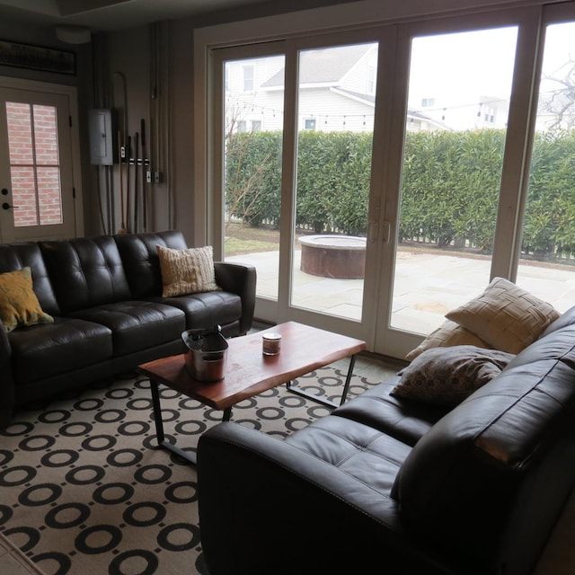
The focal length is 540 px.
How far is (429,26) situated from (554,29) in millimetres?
743

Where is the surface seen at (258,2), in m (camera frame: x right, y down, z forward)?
(-0.22, -2.19, 4.16)

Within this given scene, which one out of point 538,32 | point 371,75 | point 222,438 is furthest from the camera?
point 371,75

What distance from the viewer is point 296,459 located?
1.41 m

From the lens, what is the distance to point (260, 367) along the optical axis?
2559 mm

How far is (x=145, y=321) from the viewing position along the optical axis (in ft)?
10.8

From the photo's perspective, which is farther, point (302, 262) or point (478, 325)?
point (302, 262)

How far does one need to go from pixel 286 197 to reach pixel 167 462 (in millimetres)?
2433

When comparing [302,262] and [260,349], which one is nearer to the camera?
[260,349]

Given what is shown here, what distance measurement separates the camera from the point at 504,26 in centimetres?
318

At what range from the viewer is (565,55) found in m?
3.04

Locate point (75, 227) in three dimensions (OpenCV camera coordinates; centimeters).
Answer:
(-225, -64, 578)

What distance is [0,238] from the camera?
517 centimetres

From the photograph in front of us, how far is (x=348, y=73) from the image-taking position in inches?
153

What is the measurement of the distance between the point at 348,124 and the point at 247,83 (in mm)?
1072

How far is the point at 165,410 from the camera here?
9.90 ft

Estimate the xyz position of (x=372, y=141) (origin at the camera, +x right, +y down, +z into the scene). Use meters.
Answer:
(0.59, -1.02, 3.80)

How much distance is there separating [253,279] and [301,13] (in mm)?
1964

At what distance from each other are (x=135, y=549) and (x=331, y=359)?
4.06ft

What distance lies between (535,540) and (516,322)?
1.20 m

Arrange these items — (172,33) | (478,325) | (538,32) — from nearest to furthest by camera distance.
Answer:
(478,325), (538,32), (172,33)

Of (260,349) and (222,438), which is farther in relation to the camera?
(260,349)

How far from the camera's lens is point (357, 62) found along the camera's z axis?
151 inches
